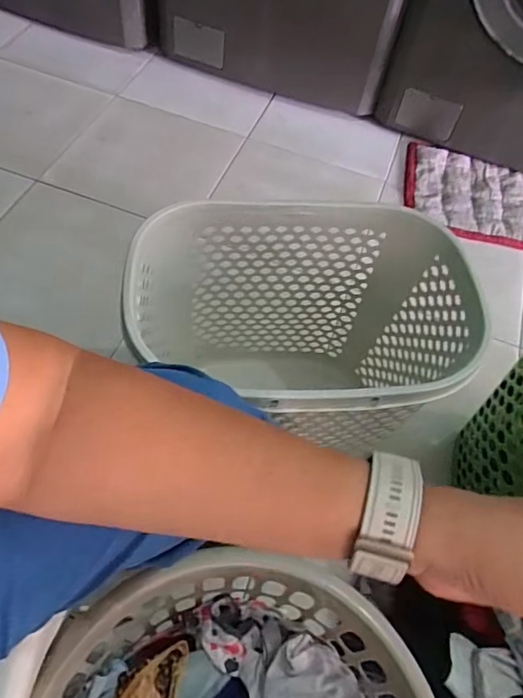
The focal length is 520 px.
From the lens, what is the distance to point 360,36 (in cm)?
149.2

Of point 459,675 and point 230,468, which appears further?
point 459,675

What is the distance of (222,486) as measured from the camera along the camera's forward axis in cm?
27.5

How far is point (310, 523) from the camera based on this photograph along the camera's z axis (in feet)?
0.889

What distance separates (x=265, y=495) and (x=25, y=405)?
0.440ft

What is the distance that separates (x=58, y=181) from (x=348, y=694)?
1.214 m

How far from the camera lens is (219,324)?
3.076ft

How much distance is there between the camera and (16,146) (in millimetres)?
1249

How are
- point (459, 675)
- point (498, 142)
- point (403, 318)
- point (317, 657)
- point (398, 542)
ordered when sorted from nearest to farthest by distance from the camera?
1. point (398, 542)
2. point (317, 657)
3. point (459, 675)
4. point (403, 318)
5. point (498, 142)

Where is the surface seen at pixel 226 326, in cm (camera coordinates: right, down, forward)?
(-6.4, -4.1, 94.6)

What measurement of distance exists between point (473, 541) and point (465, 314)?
47.8 centimetres

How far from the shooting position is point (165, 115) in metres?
1.457

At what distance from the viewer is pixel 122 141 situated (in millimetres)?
1432

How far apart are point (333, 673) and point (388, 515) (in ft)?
1.271

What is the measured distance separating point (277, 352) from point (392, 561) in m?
0.773

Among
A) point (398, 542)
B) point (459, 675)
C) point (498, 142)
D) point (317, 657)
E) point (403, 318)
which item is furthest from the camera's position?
point (498, 142)

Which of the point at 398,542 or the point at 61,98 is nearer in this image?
the point at 398,542

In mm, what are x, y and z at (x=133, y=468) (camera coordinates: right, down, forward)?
(-68, 64, 275)

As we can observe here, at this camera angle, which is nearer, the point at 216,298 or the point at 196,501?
the point at 196,501

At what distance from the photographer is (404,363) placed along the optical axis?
2.791ft

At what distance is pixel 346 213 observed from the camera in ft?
2.443

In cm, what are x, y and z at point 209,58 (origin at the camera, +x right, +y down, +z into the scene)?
(-16.1, -89.6, 159.7)

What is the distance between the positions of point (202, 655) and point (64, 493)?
14.98 inches
